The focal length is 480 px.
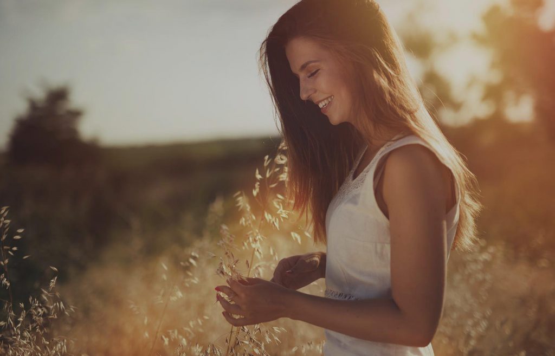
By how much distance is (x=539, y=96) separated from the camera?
1052 centimetres

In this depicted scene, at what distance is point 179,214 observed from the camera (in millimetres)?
10258

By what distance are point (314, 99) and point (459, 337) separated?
7.52ft

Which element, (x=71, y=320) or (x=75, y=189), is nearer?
(x=71, y=320)

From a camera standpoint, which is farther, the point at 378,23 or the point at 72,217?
the point at 72,217

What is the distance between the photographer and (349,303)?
145cm

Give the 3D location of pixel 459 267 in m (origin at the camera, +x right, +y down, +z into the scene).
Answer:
(1.64, 0.81, 4.35)

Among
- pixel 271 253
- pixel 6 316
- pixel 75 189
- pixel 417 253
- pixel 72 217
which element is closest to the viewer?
pixel 417 253

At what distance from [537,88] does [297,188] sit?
398 inches

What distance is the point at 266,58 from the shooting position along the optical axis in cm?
234

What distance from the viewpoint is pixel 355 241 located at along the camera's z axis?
5.23ft

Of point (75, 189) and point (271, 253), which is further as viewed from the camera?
point (75, 189)

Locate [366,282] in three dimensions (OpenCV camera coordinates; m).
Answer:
(0.29, 0.35, 1.60)

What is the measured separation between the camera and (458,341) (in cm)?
328

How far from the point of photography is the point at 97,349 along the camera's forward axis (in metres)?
3.28

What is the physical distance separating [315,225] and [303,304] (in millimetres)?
822

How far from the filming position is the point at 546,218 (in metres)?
6.99

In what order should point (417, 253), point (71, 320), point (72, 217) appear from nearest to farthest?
point (417, 253) → point (71, 320) → point (72, 217)

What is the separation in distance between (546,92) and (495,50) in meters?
1.92

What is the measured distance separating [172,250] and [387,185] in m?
5.48

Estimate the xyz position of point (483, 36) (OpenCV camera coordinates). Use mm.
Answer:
(5186, -3580, 12180)

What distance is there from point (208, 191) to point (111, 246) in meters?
6.48

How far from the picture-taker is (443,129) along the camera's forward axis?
1361cm
